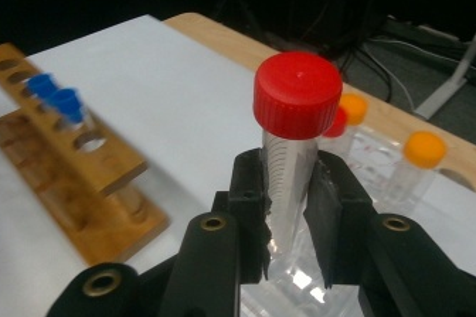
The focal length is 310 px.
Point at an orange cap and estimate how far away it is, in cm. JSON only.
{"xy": [424, 150], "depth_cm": 17.0}
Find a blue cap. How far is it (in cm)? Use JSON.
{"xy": [63, 99], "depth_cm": 19.4}
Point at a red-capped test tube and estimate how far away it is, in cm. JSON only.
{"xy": [296, 79], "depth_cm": 6.0}
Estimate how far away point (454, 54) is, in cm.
168.4
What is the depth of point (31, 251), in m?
0.253
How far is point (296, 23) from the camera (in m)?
1.499
